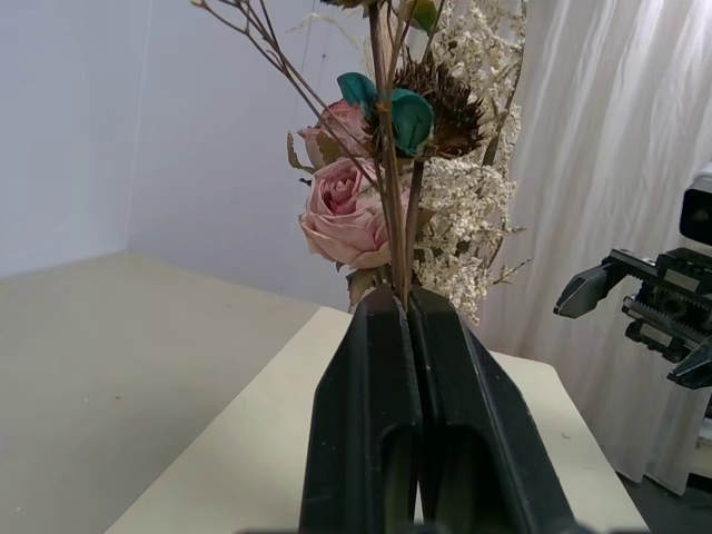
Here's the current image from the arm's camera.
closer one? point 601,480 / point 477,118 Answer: Point 477,118 sits closer.
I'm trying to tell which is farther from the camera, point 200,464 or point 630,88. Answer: I think point 630,88.
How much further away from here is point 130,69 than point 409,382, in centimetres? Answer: About 64.9 centimeters.
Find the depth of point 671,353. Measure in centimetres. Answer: About 27.2 centimeters.
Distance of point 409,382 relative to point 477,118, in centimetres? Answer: They're about 7.3 centimeters apart.
